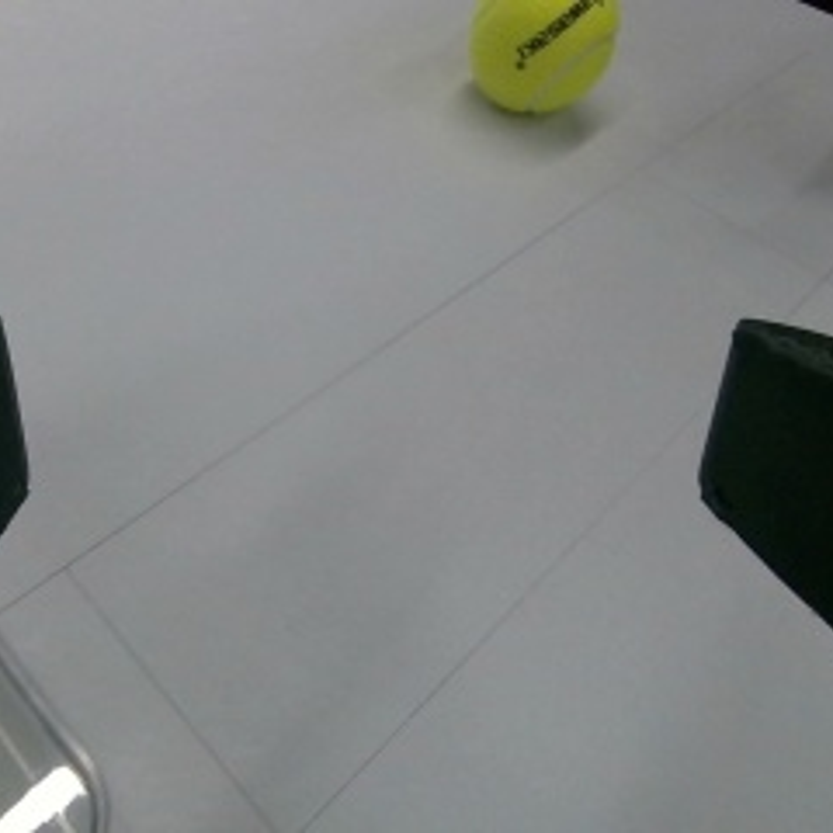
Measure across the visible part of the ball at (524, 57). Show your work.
Real size ~ 6.1 cm
Edge pixels: (470, 57), (609, 57)
Size in pixels = 609 - 470 = 139 px
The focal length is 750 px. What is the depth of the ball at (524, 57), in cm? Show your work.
Depth = focal length * real size / size in pixels = 750 * 6.1 / 139 = 32.9 cm
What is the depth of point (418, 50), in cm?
40.0
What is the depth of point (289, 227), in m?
0.298
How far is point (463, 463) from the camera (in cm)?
23.6
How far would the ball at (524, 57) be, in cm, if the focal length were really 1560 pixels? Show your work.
Depth = focal length * real size / size in pixels = 1560 * 6.1 / 139 = 68.5 cm
